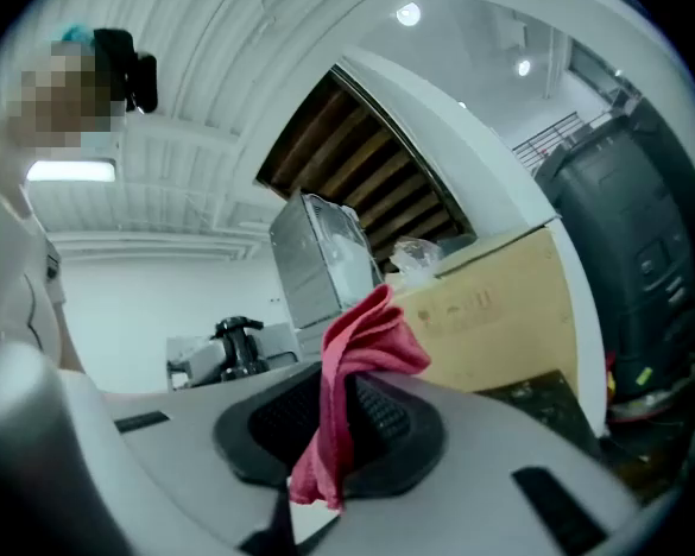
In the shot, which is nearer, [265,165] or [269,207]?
[265,165]

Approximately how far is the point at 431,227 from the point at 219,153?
2404mm

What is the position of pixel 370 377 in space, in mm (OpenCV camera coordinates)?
(12, 53, 89)

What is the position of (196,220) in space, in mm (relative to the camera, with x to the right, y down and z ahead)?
(-1967, -762, 1853)

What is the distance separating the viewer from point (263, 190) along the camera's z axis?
1.674m

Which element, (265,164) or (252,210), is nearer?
(265,164)

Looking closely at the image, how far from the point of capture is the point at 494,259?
0.869 ft

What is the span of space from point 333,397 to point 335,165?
76.54 inches

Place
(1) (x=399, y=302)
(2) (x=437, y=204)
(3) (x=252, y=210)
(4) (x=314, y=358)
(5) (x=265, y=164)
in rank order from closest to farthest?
(1) (x=399, y=302) < (4) (x=314, y=358) < (5) (x=265, y=164) < (2) (x=437, y=204) < (3) (x=252, y=210)

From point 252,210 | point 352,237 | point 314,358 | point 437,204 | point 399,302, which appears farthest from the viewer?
point 252,210

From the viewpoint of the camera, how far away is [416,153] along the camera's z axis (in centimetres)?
149.8

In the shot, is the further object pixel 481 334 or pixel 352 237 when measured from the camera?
pixel 352 237

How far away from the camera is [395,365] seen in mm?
101

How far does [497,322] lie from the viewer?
0.274 metres

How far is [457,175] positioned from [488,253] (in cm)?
99.1

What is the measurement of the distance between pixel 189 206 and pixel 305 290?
194.7 centimetres

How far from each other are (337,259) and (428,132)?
0.932 meters

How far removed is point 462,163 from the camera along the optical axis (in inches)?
26.11

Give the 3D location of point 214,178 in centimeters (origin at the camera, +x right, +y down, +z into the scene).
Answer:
(-141.5, -107.3, 149.7)

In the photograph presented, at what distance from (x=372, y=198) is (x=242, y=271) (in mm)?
2112

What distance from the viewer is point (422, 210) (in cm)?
183.8

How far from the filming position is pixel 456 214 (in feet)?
5.901

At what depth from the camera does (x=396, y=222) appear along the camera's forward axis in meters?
2.039
